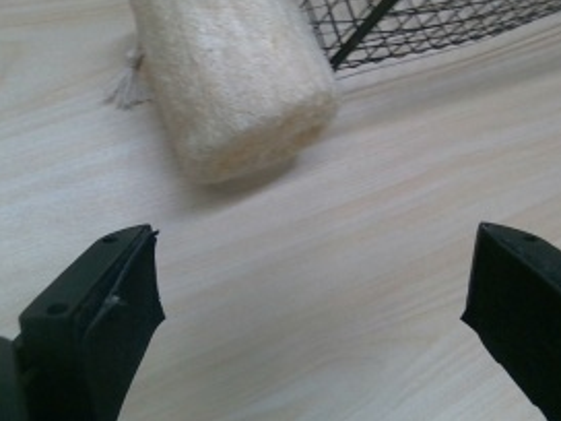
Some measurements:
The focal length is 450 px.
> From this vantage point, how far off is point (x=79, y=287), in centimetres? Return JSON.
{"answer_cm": 7.1}
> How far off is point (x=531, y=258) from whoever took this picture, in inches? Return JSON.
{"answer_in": 3.2}
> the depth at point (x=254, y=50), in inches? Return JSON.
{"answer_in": 5.6}
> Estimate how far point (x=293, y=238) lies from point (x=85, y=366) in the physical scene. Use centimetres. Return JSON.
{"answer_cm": 14.4}
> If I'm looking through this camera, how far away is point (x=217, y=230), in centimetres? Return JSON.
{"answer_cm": 19.5}
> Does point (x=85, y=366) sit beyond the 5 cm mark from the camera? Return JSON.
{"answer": true}
